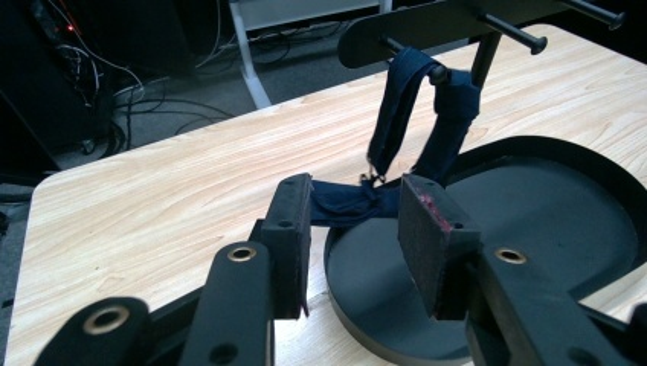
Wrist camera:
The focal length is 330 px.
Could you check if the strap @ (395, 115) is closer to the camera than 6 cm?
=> No
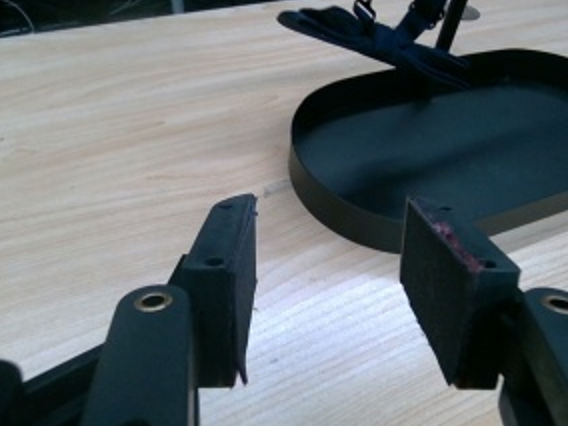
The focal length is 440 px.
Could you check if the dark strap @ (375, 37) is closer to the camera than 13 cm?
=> No
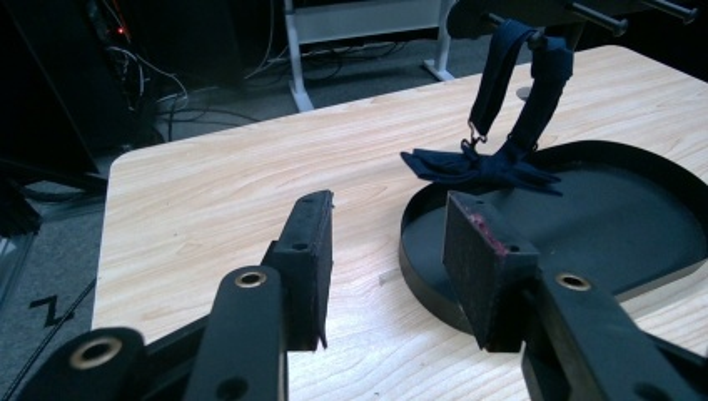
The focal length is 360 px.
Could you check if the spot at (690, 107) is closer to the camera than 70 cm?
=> Yes
